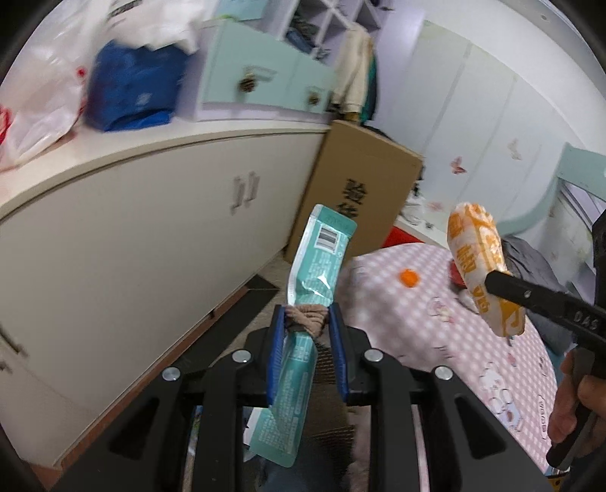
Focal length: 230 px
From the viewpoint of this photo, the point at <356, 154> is 0.93 m away.
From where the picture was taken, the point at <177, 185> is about 0.44 m away.
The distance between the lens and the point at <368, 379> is 0.07 m.
